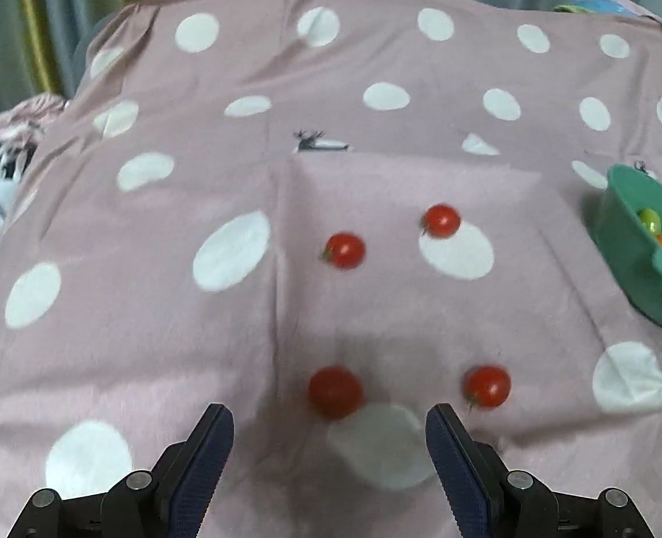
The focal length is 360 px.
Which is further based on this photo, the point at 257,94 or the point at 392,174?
the point at 257,94

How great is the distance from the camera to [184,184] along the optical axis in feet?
1.102

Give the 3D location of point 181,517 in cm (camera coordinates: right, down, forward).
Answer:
(-3.5, 5.6, 6.2)

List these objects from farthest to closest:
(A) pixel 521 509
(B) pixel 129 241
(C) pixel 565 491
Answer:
(B) pixel 129 241 → (C) pixel 565 491 → (A) pixel 521 509

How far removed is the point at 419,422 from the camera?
0.620 ft

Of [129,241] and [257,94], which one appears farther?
[257,94]

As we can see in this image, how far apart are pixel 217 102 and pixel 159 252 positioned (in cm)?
32.2

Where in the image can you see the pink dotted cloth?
[393, 152]

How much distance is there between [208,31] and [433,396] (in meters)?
0.583

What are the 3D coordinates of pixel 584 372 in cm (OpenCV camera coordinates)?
(19.1, 7.0, 20.9)

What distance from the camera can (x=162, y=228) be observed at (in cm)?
29.2

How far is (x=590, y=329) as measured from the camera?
0.222 metres

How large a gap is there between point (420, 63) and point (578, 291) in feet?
1.453

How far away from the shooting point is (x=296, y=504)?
13.5 centimetres

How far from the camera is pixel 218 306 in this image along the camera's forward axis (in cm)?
22.9

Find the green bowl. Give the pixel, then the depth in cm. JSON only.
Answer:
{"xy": [625, 245], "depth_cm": 24.6}

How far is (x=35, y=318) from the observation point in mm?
221

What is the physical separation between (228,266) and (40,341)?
16.9cm

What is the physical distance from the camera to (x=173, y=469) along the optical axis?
73mm
